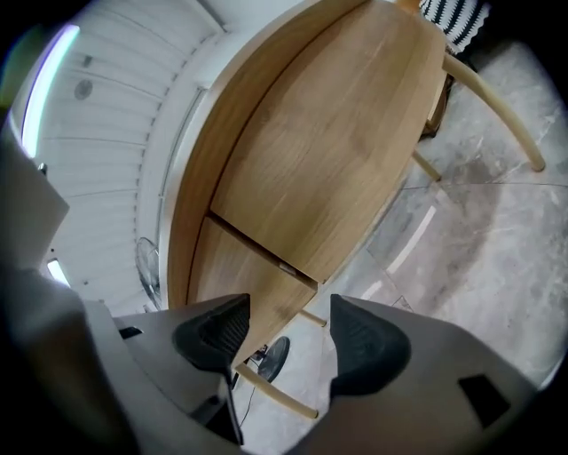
how about the spot at pixel (313,335), is it farther than 30 centimeters from the camera
Return a boolean.
=> True
So how far away from us is the spot at pixel (389,285) in this picture? No need to be exact.
=> 43 centimeters.
Does the camera see the spot at pixel (393,228) from a shorter distance than the spot at pixel (402,291)? Return a boolean.
=> False
